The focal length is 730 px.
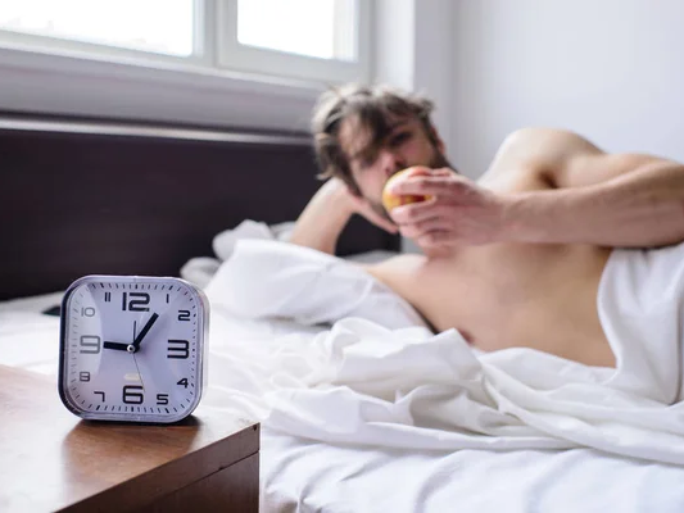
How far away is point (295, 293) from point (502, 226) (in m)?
0.39

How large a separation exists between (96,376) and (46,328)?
637mm

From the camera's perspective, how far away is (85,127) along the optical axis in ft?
4.66

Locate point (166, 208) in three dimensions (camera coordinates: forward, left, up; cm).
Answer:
(157, 38, 10)

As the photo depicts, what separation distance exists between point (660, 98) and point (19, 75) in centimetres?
156

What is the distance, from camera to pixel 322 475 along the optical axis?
2.19 ft

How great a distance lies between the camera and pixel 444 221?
113 centimetres

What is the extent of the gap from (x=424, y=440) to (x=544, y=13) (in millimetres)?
1731

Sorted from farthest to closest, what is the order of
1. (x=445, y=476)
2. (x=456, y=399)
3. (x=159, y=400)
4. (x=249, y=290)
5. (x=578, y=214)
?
(x=249, y=290) > (x=578, y=214) > (x=456, y=399) > (x=445, y=476) > (x=159, y=400)

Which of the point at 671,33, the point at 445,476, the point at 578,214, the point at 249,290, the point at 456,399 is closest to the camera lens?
the point at 445,476

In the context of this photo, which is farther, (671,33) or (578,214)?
(671,33)

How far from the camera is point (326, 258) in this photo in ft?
4.48

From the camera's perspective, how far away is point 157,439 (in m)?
0.50

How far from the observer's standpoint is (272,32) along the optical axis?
2119 millimetres

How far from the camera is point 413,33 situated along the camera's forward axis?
7.28 ft

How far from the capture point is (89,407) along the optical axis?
0.54 metres

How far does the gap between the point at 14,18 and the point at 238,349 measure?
1.01 metres

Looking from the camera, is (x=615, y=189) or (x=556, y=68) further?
(x=556, y=68)

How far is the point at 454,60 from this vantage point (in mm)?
2354

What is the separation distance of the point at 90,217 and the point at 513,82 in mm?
1356

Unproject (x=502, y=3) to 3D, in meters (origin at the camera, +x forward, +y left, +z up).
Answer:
(2.21, -0.48, 0.77)

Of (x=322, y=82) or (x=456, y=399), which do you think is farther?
(x=322, y=82)

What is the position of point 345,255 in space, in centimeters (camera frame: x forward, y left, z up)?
(199, -1, 0)
